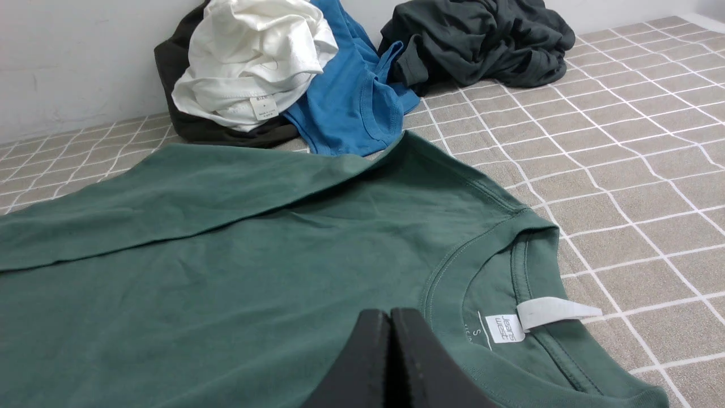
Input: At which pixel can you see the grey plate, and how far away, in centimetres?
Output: no grey plate visible
